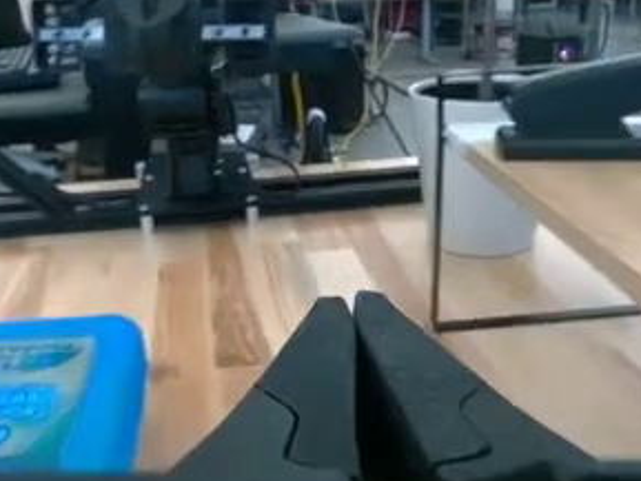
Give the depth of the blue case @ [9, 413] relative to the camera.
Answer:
34.6 cm or so.
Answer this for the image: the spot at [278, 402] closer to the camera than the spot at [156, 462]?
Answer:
yes
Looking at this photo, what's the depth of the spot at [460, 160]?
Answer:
Its depth is about 60.6 cm.
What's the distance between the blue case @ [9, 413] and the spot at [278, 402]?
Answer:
Close to 31.8 cm.
